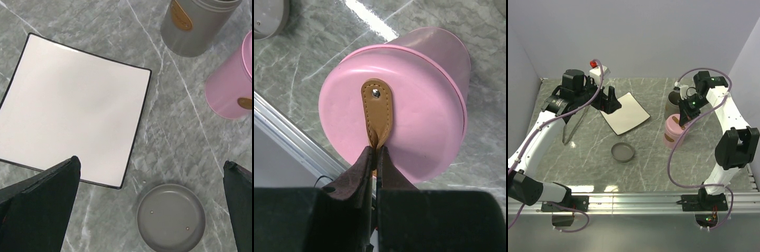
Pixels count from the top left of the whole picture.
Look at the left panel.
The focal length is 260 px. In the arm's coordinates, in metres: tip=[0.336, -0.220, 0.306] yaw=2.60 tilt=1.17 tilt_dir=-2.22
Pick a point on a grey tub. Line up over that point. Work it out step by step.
Grey tub: at (205, 11)
Going straight down, the gripper lands at: (117, 191)
Error right in the image ≈ 0.106 m
Error up in the image ≈ 0.260 m
Image right, in the arm's axes = (cos(yaw), sin(yaw)) = (cos(2.60), sin(2.60)) = (-0.857, 0.516)
Image up, in the arm's axes = (-sin(yaw), cos(yaw)) = (-0.516, -0.857)
Move = error right × image right + error up × image up = 0.106 × (-0.857, 0.516) + 0.260 × (-0.516, -0.857) = (-0.225, -0.168) m
Goal = tip + move = (0.336, -0.220) + (-0.225, -0.168) = (0.111, -0.388) m
Distance to move = √((-0.225)² + (-0.168)²) = 0.281 m
Lined up before moving (within 0.02 m)? 0.281 ≥ 0.02, so no
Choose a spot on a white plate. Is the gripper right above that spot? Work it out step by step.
White plate: at (66, 113)
Going straight down, the gripper lands at: (117, 191)
Error right in the image ≈ -0.089 m
Error up in the image ≈ 0.121 m
Image right, in the arm's axes = (cos(yaw), sin(yaw)) = (cos(2.60), sin(2.60)) = (-0.857, 0.516)
Image up, in the arm's axes = (-sin(yaw), cos(yaw)) = (-0.516, -0.857)
Move = error right × image right + error up × image up = -0.089 × (-0.857, 0.516) + 0.121 × (-0.516, -0.857) = (0.014, -0.150) m
Goal = tip + move = (0.336, -0.220) + (0.014, -0.150) = (0.350, -0.370) m
Distance to move = √(0.014² + (-0.150)²) = 0.151 m
Lined up (within 0.02 m)? 0.151 ≥ 0.02, so no
